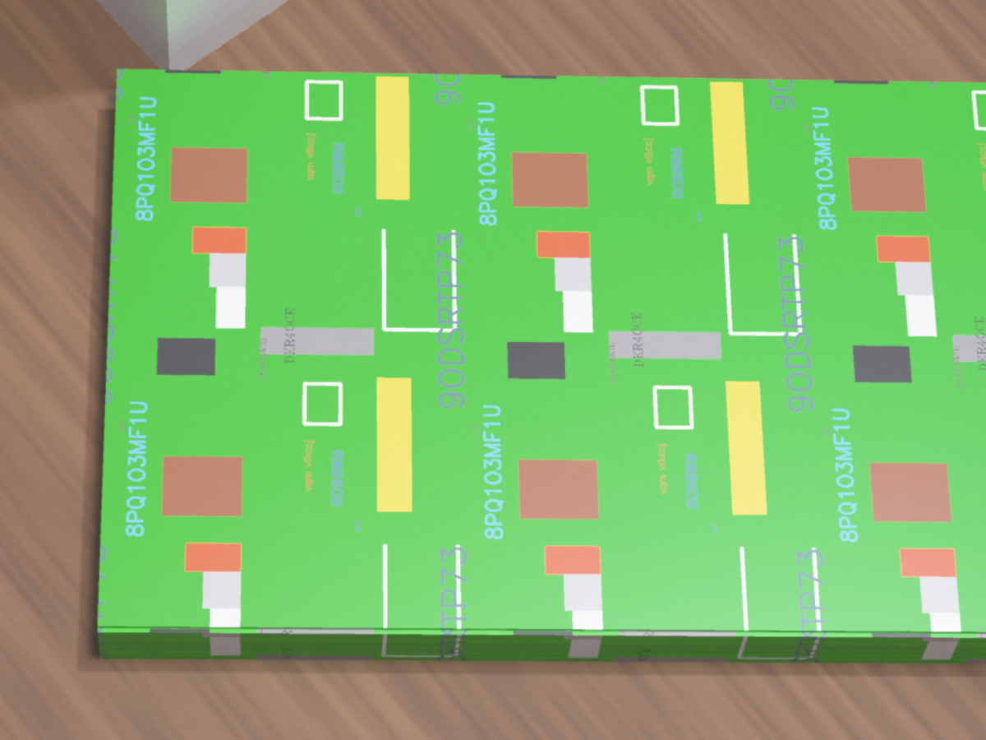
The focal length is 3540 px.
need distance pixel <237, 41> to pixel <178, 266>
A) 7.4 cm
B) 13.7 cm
A) 7.4 cm
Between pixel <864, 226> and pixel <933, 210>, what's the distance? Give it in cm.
1.7 cm.
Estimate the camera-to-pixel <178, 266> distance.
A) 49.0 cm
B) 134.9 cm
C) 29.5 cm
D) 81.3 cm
D) 81.3 cm
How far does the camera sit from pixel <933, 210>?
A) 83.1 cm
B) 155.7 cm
A) 83.1 cm
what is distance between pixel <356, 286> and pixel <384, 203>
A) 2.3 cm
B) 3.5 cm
A) 2.3 cm
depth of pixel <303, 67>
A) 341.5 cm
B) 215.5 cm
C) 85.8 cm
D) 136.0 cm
C) 85.8 cm
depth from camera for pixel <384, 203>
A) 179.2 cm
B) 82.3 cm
B) 82.3 cm
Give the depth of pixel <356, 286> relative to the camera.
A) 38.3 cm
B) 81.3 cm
B) 81.3 cm
